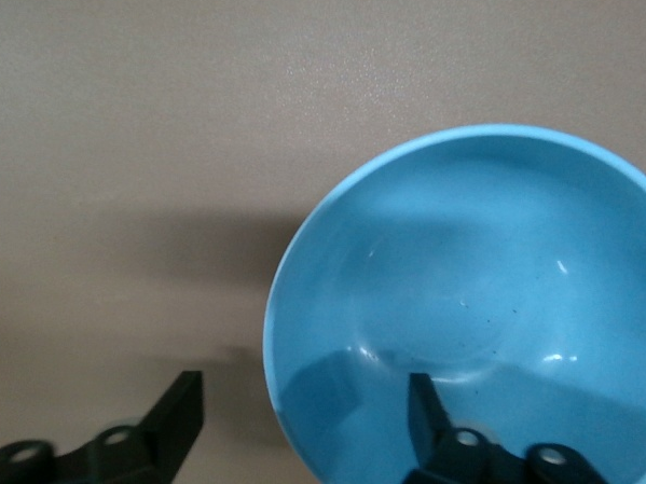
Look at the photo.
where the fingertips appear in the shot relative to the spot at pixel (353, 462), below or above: above
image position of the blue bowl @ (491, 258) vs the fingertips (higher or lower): higher
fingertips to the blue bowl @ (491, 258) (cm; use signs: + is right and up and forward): [+7.2, +5.1, +0.2]
